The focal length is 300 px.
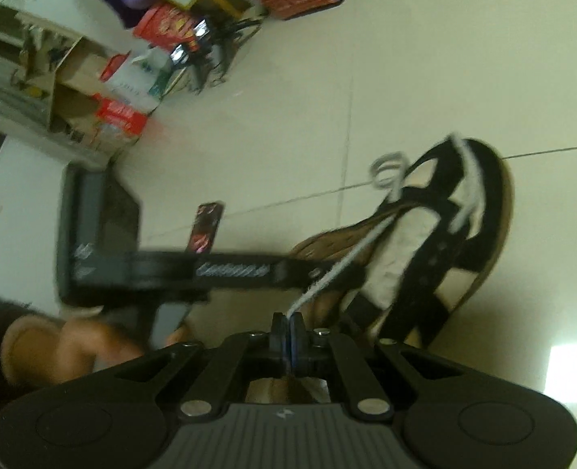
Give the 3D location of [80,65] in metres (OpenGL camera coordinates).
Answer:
(-1.256, 1.048, -1.297)

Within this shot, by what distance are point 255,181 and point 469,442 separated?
43.7 centimetres

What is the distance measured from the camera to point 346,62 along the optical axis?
39.7 centimetres

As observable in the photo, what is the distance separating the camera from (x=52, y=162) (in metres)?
1.812

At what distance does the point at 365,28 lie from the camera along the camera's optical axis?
1.290 ft

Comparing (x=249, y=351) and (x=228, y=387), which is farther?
(x=249, y=351)

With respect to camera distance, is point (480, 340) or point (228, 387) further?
point (480, 340)

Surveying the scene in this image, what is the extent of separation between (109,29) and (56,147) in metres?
1.128

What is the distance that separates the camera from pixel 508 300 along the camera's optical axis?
0.564ft

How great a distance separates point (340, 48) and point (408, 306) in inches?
16.71

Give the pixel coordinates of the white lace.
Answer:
(341, 264)

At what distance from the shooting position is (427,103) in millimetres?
276

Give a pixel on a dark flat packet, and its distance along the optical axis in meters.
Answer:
(208, 232), 0.497 meters

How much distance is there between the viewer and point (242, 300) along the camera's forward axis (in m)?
0.379

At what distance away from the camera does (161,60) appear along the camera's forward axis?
1.418m

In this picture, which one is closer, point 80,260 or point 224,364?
point 224,364

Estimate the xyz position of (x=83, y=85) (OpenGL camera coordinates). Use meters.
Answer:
(-1.234, 0.920, -1.349)

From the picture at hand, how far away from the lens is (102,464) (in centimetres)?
3.2

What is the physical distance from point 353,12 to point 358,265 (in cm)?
50.1
